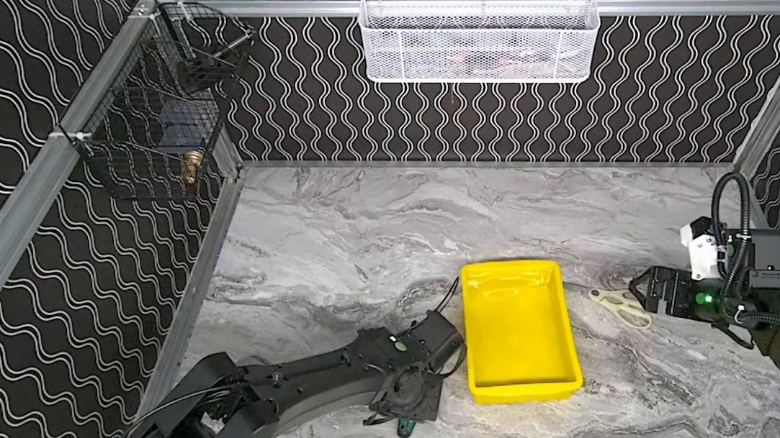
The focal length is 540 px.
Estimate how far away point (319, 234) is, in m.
1.11
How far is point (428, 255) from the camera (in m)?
1.07
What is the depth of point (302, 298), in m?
1.02
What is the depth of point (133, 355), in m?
0.91
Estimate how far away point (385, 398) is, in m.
0.63
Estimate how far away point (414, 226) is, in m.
1.12
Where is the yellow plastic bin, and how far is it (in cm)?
(521, 340), 94.0 cm
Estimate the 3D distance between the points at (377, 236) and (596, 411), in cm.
53.3
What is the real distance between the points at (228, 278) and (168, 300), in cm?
11.6
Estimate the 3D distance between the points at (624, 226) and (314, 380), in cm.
78.6
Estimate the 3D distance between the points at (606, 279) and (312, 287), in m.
0.57
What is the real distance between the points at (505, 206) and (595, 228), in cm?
19.4
